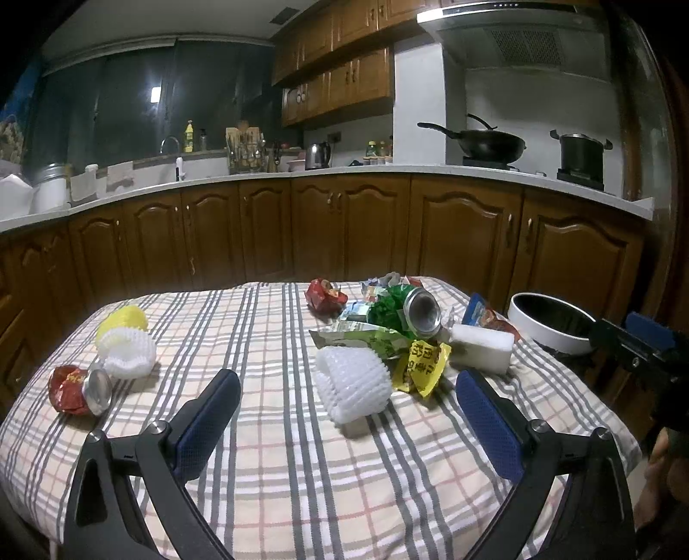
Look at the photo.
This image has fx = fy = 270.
[request] Does the spot at (274, 146) sit beyond the 100 in mark from the camera?
[reply] Nope.
[request] Is the camera more than 5.8 in away from the spot at (450, 390)?
[reply] Yep.
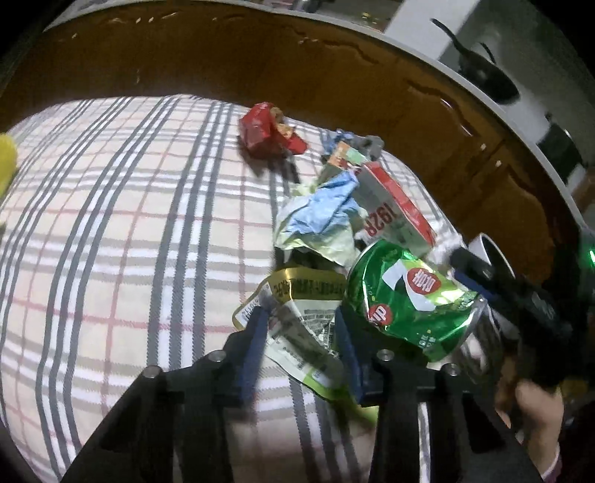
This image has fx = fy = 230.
[request] Does the spot at (133, 210) sit beyond the 2.4 in mark from the camera?
[reply] Yep.
[request] Is the camera more than 14 in away from the spot at (192, 259)?
[reply] Nope.
